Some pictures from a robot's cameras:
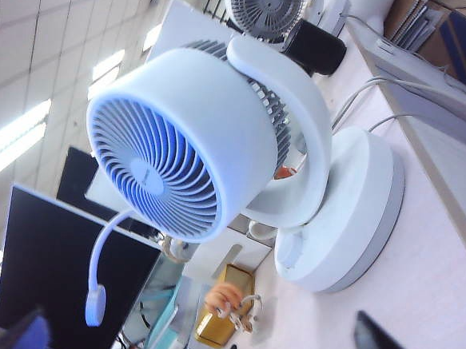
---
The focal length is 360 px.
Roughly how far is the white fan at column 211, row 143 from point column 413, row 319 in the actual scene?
approximately 21.7 cm

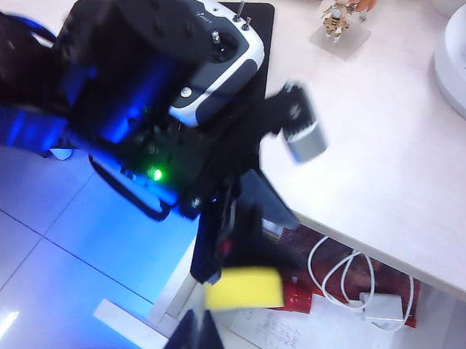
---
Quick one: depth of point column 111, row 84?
approximately 19.8 cm

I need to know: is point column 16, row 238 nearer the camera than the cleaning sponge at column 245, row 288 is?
no

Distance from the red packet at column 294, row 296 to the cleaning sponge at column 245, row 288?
approximately 7.1 cm

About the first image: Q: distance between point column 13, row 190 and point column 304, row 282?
approximately 59.6 cm

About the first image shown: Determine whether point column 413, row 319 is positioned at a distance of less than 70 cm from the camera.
yes

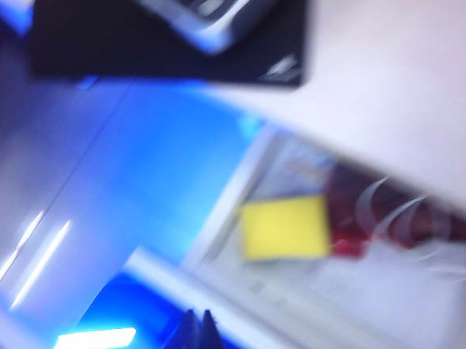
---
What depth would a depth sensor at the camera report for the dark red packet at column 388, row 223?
approximately 43.0 cm

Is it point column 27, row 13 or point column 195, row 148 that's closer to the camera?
point column 27, row 13

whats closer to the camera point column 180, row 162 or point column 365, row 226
point column 365, row 226

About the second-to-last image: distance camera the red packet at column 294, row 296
approximately 48.8 cm

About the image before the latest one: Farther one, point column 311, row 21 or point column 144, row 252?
point column 144, row 252

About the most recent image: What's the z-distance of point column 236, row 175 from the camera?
approximately 43.6 cm

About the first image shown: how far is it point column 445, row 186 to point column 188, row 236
approximately 26.8 cm

